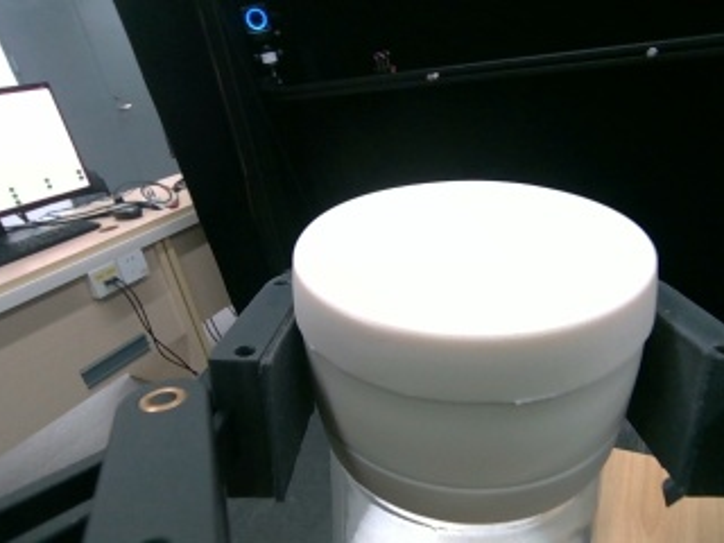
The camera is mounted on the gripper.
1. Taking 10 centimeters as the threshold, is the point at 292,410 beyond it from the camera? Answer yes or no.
No.
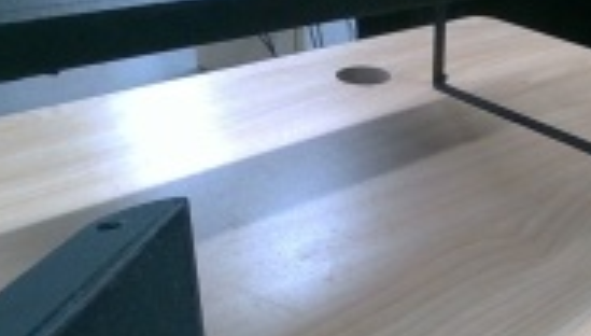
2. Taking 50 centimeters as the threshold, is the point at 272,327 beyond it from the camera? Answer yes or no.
No.
